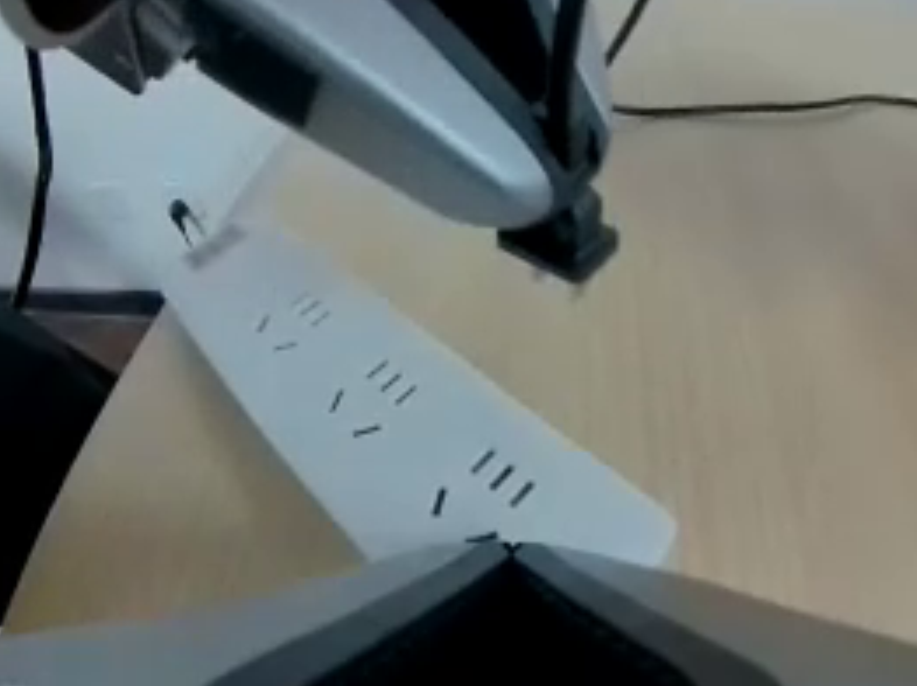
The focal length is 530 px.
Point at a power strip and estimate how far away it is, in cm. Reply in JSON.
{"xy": [386, 425], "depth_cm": 14.2}
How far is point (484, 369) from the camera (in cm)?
18.9
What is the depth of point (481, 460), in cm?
13.3
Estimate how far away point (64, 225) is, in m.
1.03
